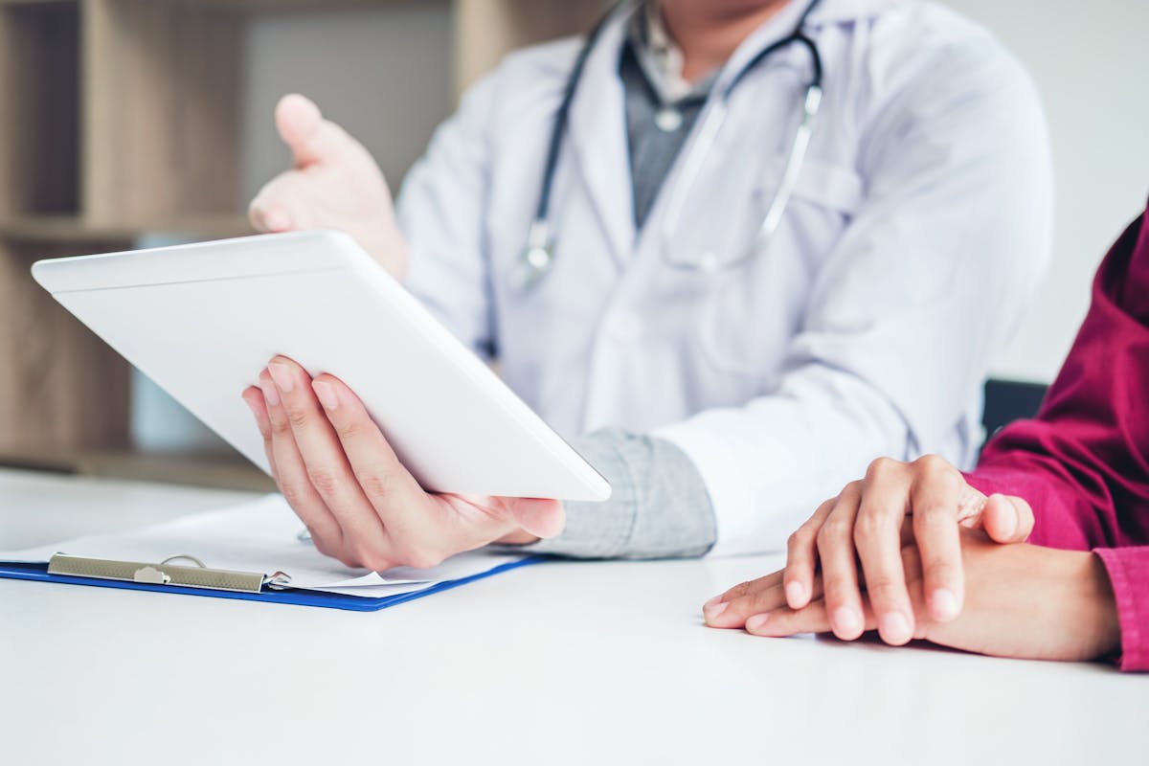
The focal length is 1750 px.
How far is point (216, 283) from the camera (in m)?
0.670
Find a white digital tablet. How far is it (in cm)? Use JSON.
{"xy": [322, 332], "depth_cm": 67.6}
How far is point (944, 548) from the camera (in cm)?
68.5
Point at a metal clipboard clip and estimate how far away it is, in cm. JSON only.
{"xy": [166, 572], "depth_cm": 75.3}
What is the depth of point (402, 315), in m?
0.639
